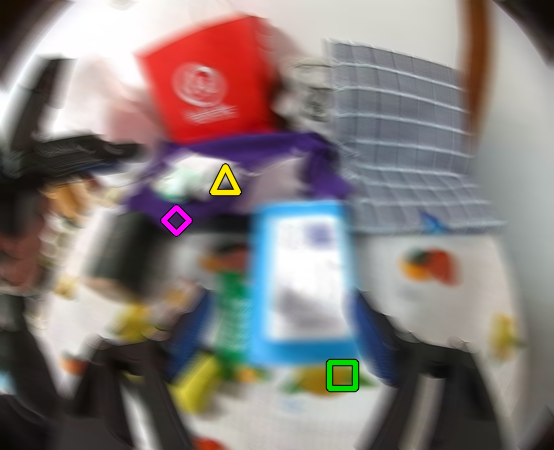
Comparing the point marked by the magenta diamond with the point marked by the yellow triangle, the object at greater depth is the point marked by the yellow triangle.
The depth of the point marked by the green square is 6.5 inches.
